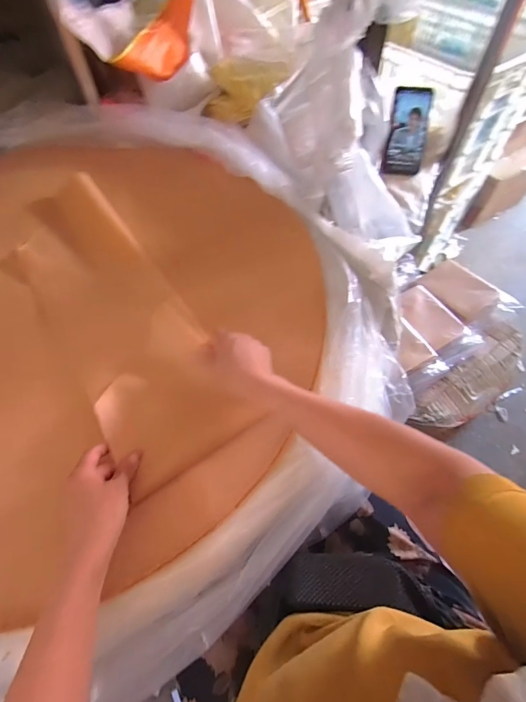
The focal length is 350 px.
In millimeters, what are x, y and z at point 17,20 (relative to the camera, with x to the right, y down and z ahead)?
(-594, -798, 854)

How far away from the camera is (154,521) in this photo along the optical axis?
1.306 ft

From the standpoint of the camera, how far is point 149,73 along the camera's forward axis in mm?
695

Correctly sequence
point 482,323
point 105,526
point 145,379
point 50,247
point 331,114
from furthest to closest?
point 482,323, point 50,247, point 145,379, point 331,114, point 105,526

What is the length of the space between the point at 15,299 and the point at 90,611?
1.517 feet

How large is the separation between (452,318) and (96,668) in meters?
1.011

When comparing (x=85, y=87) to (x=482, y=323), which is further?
(x=482, y=323)

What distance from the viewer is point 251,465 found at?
0.445 metres

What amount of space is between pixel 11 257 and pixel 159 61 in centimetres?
48.8

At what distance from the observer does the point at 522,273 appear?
57.22 inches

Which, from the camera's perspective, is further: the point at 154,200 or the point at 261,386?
the point at 154,200

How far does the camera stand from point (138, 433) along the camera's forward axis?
0.438 m

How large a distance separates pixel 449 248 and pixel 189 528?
1480 mm

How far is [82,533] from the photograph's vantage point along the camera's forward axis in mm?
332

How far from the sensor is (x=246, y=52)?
2.669ft

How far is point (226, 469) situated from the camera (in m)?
0.437

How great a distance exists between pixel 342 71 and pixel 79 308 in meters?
0.490

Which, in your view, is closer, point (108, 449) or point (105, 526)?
point (105, 526)

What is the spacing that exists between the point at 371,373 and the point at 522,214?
144.0cm

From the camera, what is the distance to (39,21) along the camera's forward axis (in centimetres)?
86.2

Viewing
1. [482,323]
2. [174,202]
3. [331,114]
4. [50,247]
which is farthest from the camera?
[482,323]

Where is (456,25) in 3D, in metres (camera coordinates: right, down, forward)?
(0.605, -1.018, 1.102)

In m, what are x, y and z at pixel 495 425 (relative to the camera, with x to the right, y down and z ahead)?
(0.689, 0.222, 1.035)
